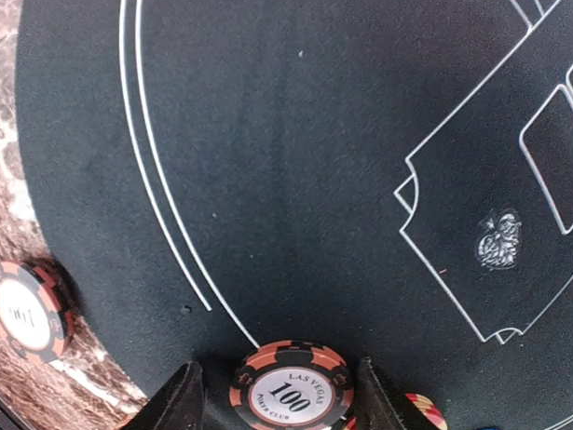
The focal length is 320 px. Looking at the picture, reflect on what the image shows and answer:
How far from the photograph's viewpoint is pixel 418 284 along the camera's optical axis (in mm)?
90

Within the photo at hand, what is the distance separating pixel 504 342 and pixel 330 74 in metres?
0.11

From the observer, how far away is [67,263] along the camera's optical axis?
87 mm

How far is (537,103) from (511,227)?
42 mm

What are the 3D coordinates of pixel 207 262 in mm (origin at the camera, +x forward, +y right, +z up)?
(87, -22, -13)

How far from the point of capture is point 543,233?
8.7 centimetres

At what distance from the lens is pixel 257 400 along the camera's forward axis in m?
0.09

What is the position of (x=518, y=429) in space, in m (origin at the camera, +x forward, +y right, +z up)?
(0.109, 0.121, -0.110)

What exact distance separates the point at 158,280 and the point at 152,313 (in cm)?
1.2

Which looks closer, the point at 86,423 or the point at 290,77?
the point at 290,77

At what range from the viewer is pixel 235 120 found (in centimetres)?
8.0

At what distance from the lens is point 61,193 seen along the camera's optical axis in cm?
8.3

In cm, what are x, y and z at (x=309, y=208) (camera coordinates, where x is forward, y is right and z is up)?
(8.5, 0.6, 0.2)

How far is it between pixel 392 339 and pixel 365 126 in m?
0.07

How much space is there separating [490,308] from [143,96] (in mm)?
129

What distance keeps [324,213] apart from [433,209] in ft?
0.10

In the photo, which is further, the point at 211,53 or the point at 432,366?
the point at 432,366

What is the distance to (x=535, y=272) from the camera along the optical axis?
9.0cm

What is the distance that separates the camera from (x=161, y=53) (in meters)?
0.07

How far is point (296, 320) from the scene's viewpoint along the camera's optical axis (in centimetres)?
9.1
